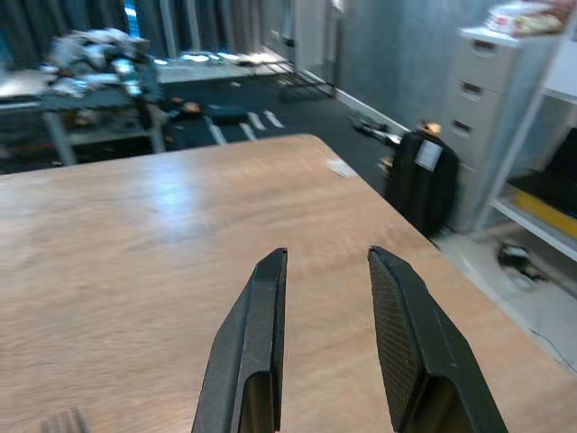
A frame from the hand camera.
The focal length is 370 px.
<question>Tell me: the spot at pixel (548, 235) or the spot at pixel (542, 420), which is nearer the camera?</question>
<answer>the spot at pixel (542, 420)</answer>
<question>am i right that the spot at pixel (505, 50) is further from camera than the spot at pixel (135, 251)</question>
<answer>yes</answer>
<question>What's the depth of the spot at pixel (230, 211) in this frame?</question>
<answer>432 millimetres</answer>
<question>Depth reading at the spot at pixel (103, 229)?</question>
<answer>402 millimetres</answer>
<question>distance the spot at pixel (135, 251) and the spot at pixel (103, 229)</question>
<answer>63 millimetres</answer>
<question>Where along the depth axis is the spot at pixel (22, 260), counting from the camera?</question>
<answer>359 millimetres</answer>
